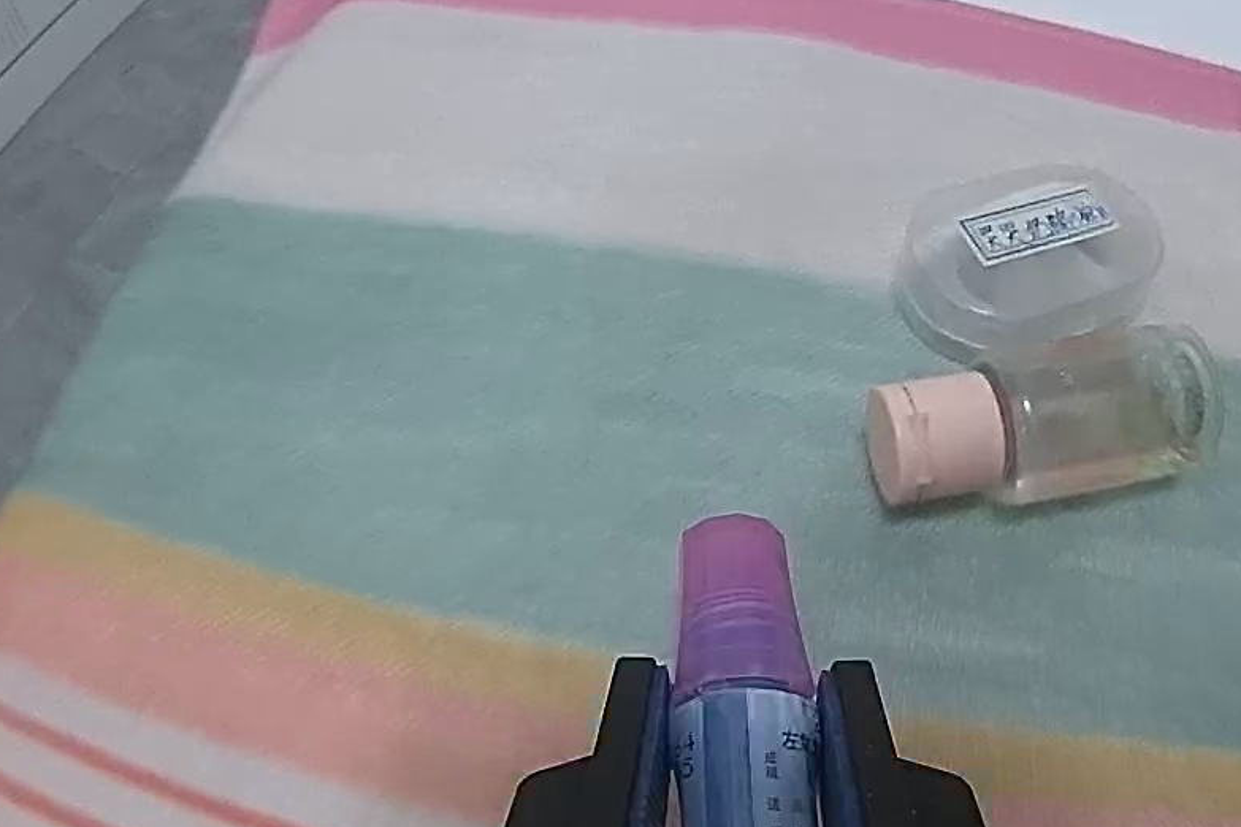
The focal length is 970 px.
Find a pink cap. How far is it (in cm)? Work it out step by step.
Position in the image: (937, 438)
Opposite edges: (869, 449), (1003, 426)
Apparent size = √((1003 − 869)² + (449 − 426)²) = 136 px
Real size ≈ 2.2 cm
Depth = focal length × real size / apparent size = 970 × 2.2 / 136 = 15.7 cm
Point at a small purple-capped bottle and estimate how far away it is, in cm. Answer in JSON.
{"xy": [742, 688], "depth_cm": 11.0}
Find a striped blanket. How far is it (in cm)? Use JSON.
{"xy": [522, 259], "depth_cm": 19.4}
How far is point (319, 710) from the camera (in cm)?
14.4
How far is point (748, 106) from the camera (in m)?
0.22
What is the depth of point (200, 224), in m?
0.20
